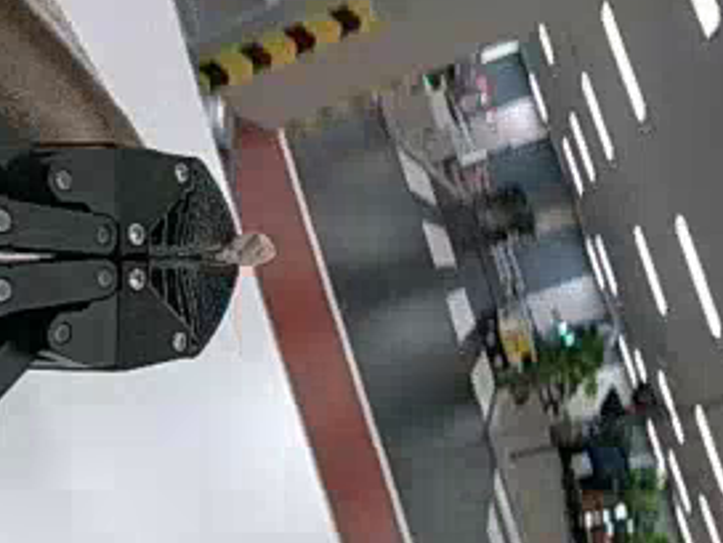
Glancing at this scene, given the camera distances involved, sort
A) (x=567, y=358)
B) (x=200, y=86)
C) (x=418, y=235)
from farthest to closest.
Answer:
(x=567, y=358), (x=418, y=235), (x=200, y=86)

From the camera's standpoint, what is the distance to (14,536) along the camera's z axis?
284 mm

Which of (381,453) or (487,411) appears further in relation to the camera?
(487,411)

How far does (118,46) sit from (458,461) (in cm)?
472.7

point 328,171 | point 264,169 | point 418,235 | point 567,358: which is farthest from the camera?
point 567,358

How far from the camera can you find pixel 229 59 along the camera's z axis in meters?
2.282

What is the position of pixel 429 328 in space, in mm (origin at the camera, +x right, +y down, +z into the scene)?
(635, 525, 5312)

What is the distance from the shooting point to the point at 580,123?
9383 mm

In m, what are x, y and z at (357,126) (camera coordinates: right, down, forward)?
(-0.026, -1.325, 5.276)

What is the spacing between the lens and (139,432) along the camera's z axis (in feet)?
1.212

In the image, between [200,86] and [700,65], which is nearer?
[200,86]

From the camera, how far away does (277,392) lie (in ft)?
1.735

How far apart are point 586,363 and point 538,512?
7.556 ft

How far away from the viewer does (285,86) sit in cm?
252.9

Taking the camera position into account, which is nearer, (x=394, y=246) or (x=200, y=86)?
(x=200, y=86)

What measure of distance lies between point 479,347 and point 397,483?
194.64 inches

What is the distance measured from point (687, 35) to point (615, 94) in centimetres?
288.4

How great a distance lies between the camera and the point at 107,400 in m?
0.356

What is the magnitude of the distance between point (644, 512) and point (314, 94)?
12.183 metres

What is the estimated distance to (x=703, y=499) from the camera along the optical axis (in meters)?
9.354

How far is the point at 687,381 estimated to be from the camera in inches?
317.91

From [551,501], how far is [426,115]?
258.51 inches

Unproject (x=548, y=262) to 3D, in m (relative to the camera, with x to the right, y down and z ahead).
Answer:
(4.749, -0.234, 14.174)
